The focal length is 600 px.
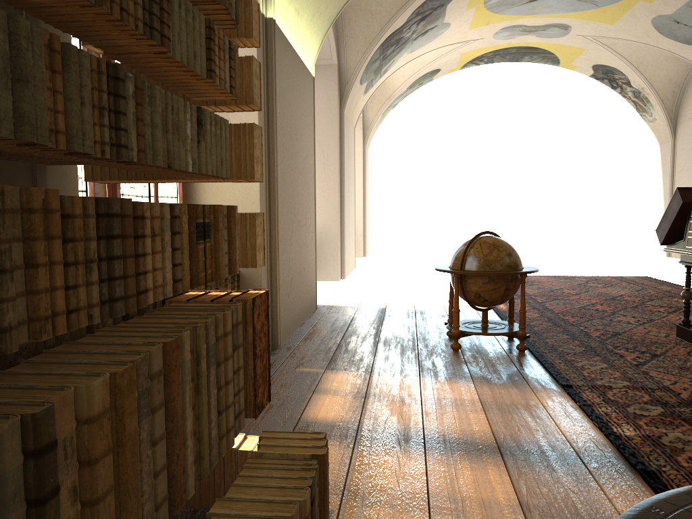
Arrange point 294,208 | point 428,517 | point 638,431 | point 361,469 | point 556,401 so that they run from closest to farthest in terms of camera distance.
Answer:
point 428,517 → point 361,469 → point 638,431 → point 556,401 → point 294,208

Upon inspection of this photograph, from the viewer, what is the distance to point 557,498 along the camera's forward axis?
11.5ft

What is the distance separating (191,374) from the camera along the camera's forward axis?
2129 mm

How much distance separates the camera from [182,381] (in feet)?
6.60

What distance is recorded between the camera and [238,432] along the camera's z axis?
2.66 meters

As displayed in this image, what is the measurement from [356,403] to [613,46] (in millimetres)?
18744

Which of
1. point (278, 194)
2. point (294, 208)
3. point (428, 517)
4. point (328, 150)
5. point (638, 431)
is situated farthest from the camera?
point (328, 150)

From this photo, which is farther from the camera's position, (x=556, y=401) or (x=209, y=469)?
(x=556, y=401)

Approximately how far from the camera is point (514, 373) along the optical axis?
625 cm

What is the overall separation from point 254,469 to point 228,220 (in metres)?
1.08

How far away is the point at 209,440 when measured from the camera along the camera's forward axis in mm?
2281

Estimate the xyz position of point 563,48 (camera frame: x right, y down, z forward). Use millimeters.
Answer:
(7620, -7779, 20948)

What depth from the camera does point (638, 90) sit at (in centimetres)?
2161

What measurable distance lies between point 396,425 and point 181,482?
2.96 metres

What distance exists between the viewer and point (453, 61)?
21.7m

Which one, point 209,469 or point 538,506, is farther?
point 538,506

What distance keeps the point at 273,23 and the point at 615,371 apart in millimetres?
5490

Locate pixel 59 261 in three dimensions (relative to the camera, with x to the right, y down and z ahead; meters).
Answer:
(-0.62, -0.02, 1.29)

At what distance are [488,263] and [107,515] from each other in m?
6.12

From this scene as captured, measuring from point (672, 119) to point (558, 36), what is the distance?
5382 mm

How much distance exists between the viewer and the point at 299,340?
796 centimetres

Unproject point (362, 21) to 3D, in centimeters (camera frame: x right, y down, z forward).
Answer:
(38, -575, 1381)

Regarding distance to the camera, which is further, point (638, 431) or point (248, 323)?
point (638, 431)
